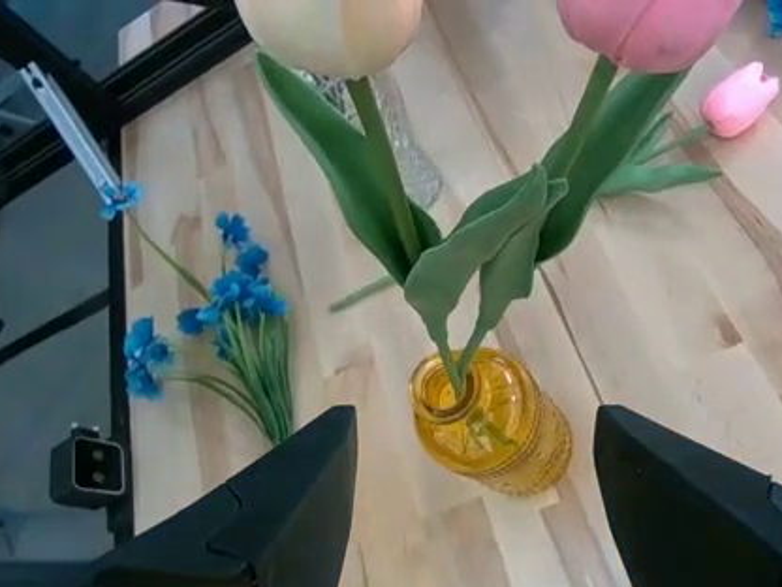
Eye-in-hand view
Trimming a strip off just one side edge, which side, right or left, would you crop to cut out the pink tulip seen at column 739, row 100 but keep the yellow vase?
right
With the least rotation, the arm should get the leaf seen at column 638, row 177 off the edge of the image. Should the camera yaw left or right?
left
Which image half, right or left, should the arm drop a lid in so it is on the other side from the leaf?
left
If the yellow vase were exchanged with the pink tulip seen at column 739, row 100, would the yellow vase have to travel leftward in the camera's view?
no
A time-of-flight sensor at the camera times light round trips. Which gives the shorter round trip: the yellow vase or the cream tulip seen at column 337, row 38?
the cream tulip
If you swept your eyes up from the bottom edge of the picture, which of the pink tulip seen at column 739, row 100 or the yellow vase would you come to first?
the yellow vase
